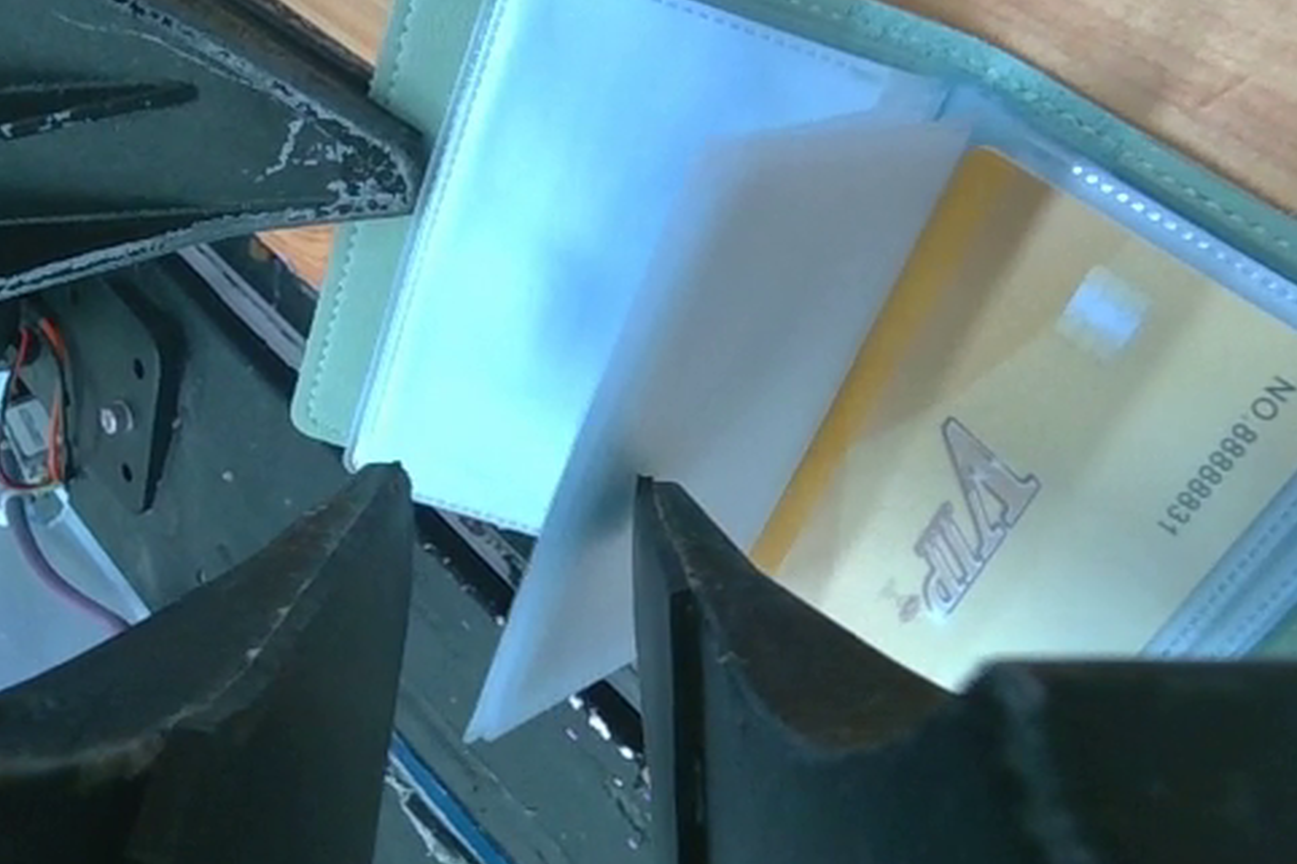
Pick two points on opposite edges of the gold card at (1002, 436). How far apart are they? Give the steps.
Actual span ≈ 5.3 cm
Endpoints: (861, 352), (1214, 564)
Apparent span = √((1214 − 861)² + (564 − 352)²) = 412 px
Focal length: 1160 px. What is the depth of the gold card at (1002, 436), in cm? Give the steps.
Depth = focal length × actual span / apparent span = 1160 × 5.3 / 412 = 14.9 cm
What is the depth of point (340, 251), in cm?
17.8
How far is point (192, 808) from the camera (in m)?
0.067
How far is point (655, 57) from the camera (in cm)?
15.8
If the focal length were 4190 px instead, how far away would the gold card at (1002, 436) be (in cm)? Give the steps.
Depth = focal length × actual span / apparent span = 4190 × 5.3 / 412 = 53.9 cm
